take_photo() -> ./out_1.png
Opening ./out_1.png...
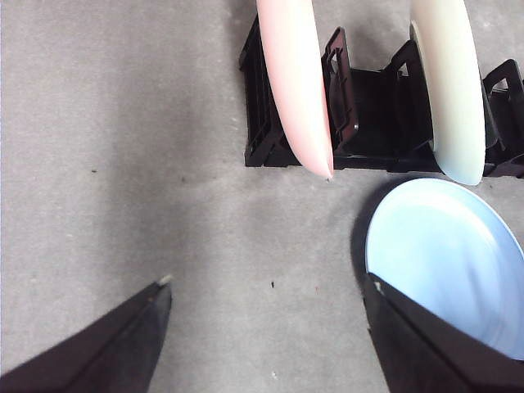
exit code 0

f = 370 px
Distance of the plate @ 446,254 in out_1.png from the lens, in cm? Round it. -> 39 cm
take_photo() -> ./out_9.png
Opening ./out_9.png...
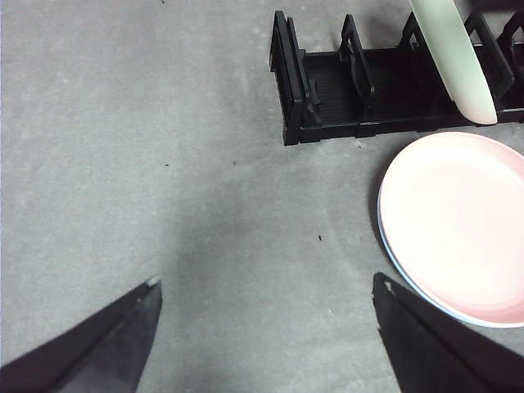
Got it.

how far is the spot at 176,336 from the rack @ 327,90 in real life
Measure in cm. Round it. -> 31 cm
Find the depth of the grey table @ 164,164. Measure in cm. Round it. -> 40 cm
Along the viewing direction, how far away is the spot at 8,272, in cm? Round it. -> 34 cm
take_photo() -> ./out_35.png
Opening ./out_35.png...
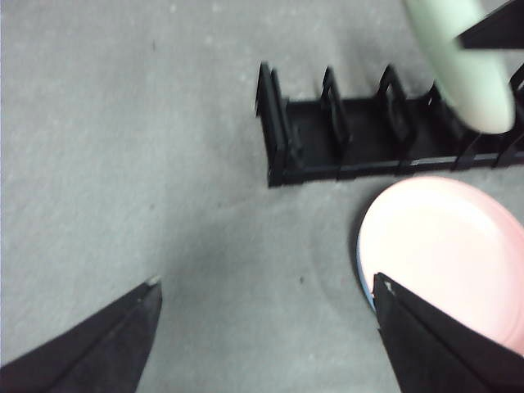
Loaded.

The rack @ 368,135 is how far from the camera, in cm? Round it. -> 47 cm
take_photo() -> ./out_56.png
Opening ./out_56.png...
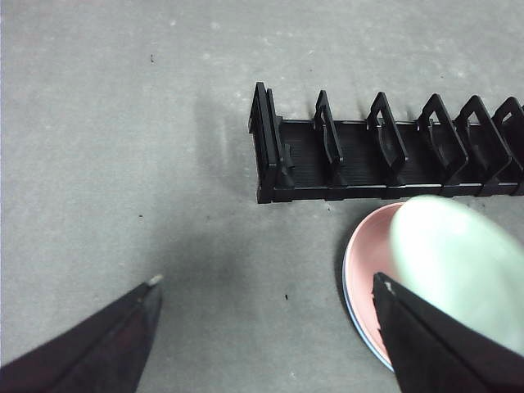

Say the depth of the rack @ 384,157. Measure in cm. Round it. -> 47 cm
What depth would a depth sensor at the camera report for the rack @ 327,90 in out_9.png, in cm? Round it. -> 44 cm
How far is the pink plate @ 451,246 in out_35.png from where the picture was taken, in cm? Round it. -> 42 cm
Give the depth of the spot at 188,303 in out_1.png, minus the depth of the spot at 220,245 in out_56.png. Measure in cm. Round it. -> -10 cm
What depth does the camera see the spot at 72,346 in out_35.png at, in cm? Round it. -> 8 cm
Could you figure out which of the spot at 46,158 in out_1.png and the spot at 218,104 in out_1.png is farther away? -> the spot at 218,104 in out_1.png
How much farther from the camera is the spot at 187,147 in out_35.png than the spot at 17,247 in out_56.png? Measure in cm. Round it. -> 8 cm
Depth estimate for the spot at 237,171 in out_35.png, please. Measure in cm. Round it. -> 44 cm
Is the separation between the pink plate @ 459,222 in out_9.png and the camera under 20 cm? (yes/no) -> no
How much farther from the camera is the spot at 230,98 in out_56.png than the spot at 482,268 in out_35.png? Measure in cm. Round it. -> 10 cm
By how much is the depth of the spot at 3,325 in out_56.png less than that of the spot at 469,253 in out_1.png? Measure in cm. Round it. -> 7 cm
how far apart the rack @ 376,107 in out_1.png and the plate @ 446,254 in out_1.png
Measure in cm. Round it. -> 17 cm
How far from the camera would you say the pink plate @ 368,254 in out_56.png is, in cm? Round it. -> 41 cm
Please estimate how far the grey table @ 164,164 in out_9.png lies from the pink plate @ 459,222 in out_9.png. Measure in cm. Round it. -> 32 cm
